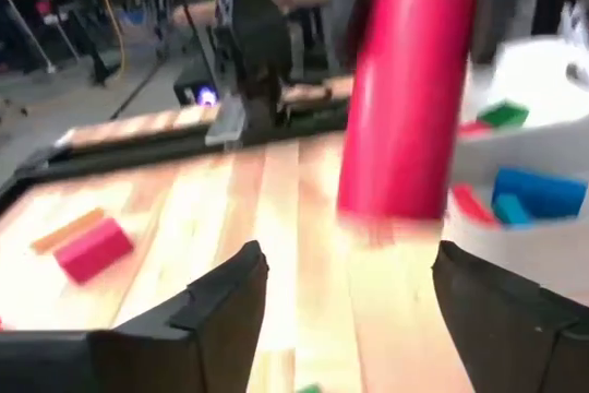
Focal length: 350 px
Toward the red block @ <93, 251>, the small green plastic toy brick @ <507, 115> must move in the image in this vertical direction: down.
Carrying the small green plastic toy brick @ <507, 115> to the red block @ <93, 251> means a horizontal move to the left in the frame.
